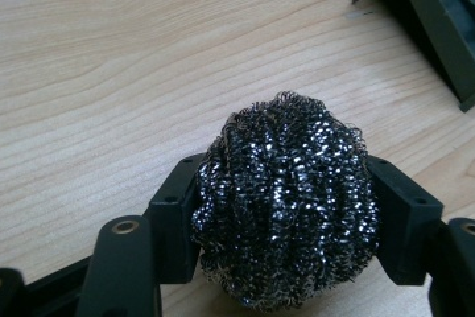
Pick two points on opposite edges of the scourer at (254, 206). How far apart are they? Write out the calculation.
Physical size ≈ 4.9 cm
Edge pixels: (192, 219), (369, 183)
Apparent size = √((369 − 192)² + (219 − 183)²) = 181 px
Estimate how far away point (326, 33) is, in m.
0.166
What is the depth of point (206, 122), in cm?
14.0
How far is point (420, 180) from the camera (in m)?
0.134
